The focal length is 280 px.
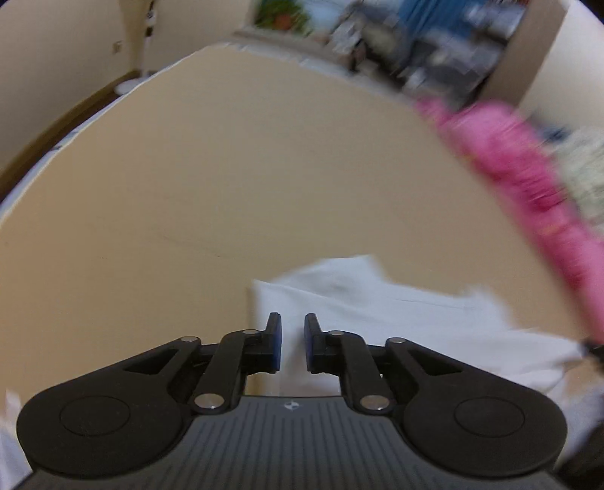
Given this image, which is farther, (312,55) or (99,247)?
(312,55)

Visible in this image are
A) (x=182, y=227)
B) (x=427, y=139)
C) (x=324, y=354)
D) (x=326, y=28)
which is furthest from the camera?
(x=326, y=28)

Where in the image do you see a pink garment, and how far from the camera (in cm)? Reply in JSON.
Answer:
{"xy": [529, 176], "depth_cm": 84.8}

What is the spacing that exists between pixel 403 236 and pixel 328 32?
215.6 centimetres

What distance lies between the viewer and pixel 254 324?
0.973ft

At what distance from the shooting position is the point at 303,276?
1.149ft

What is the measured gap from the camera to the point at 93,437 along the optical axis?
0.04 m

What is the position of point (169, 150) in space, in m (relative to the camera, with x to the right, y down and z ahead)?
(-0.231, -0.183, 0.449)

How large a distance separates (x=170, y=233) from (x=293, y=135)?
402mm

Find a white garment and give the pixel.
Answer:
[396, 320]

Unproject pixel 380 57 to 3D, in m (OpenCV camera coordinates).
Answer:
(0.611, -1.423, 1.643)

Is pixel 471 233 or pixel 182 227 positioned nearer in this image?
pixel 182 227

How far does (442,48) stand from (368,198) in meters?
1.98

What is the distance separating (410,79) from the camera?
1724 mm

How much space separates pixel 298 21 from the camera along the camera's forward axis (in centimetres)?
168.4

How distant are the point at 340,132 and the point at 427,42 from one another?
194.2 cm

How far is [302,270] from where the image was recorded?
0.37 m

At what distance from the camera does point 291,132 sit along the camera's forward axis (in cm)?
62.4

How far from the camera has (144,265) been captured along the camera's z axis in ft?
0.98
